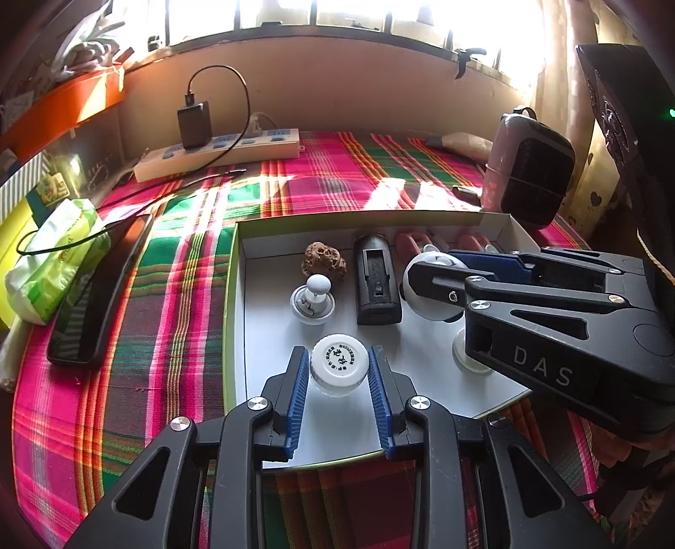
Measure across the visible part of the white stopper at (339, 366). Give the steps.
Physical size ≈ 2.9 cm
Edge pixels: (339, 334), (339, 396)
Size in pixels = 396 − 334 = 62 px
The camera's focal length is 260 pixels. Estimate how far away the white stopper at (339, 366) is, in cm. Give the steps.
Depth = focal length × physical size / size in pixels = 260 × 2.9 / 62 = 12.2 cm
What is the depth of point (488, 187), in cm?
24.2
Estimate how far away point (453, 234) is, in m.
0.207
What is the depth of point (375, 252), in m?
0.167
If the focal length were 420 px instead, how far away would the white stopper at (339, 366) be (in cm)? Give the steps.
Depth = focal length × physical size / size in pixels = 420 × 2.9 / 62 = 19.6 cm
